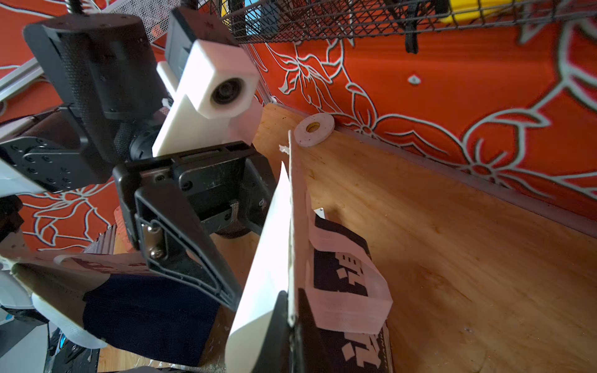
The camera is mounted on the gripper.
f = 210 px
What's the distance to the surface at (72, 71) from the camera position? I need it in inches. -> 5.7 in.
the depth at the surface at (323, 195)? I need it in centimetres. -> 44.2 cm.
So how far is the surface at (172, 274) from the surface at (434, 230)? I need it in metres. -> 0.341 m.
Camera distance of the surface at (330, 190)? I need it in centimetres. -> 44.3 cm.
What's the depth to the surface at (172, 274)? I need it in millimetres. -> 142 mm.
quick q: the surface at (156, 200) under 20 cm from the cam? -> Yes.
